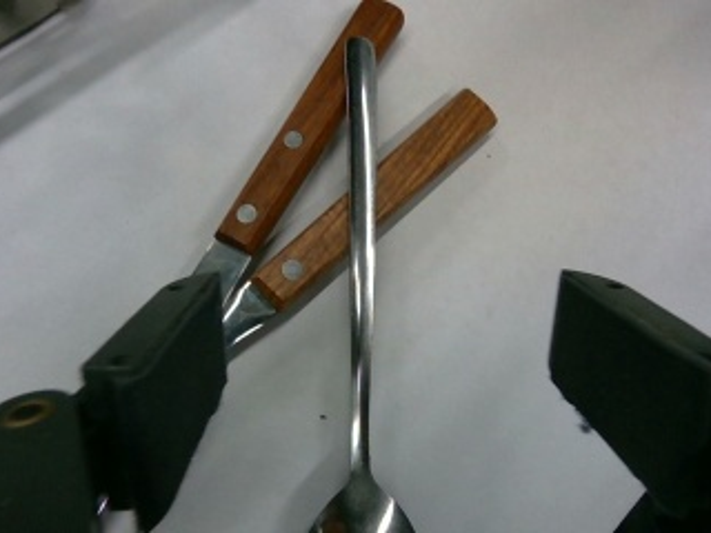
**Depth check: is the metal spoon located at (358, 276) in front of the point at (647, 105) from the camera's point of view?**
yes

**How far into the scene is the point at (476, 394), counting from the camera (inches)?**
6.1 inches

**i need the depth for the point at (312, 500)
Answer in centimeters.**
14.0 centimeters

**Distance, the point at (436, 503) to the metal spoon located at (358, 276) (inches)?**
2.9 inches

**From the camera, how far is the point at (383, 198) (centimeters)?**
14.9 centimeters

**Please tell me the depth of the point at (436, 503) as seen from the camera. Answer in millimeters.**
146 millimeters

